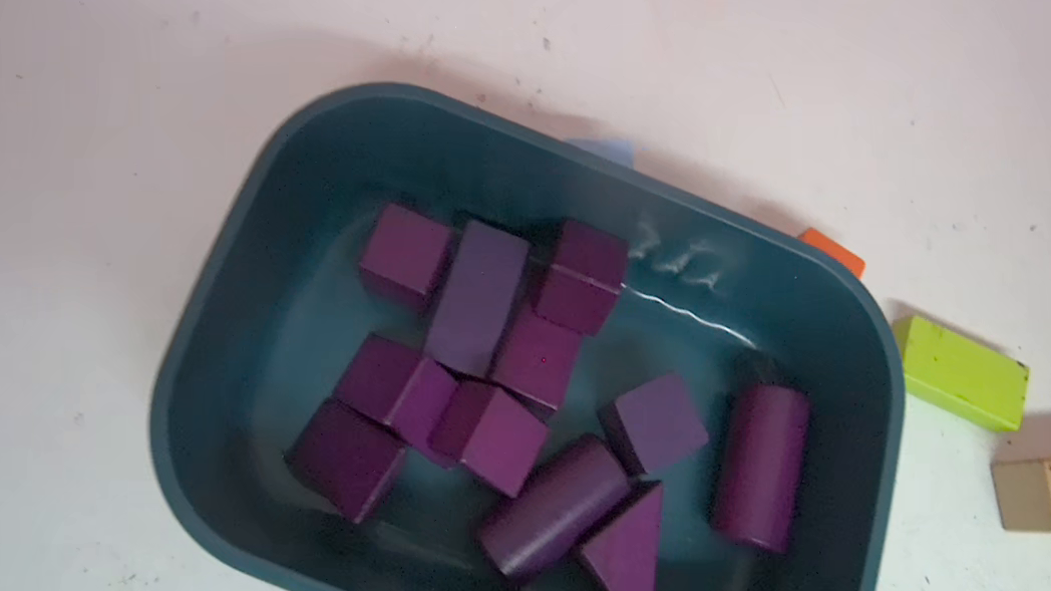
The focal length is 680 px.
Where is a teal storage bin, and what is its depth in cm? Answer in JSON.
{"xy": [737, 311], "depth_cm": 29.6}
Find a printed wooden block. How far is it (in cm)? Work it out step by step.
Position in the image: (958, 374)
Edges: (942, 407), (972, 341)
Size in pixels = √((972 - 942)² + (407 - 341)²) = 72 px
Actual size ≈ 3.3 cm
Distance from the camera = focal length × actual size / size in pixels = 680 × 3.3 / 72 = 31.2 cm
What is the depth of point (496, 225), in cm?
30.1
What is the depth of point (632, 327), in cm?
30.2
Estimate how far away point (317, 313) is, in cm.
28.4
